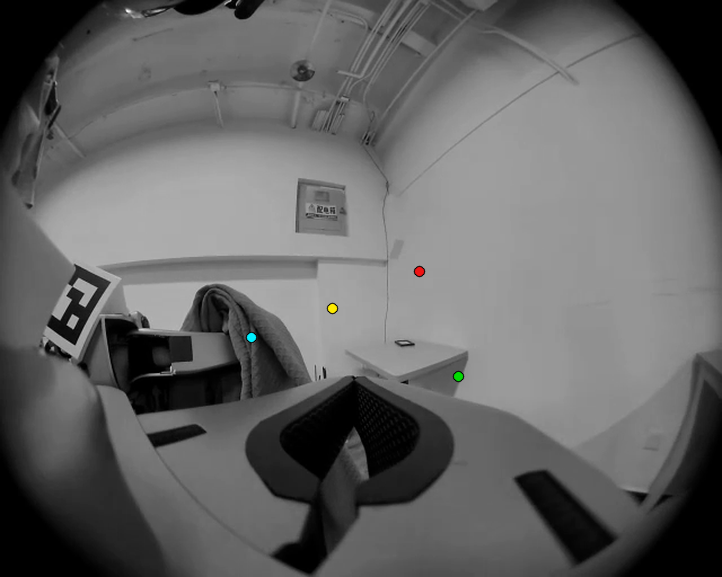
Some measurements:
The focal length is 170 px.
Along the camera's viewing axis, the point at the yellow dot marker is 1.3m out.
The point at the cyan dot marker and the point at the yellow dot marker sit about 1.2m from each other.
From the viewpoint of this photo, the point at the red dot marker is 1.3m away.
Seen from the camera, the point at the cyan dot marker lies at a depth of 0.1m.
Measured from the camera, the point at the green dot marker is 1.0m away.
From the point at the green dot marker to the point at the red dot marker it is 0.8m.
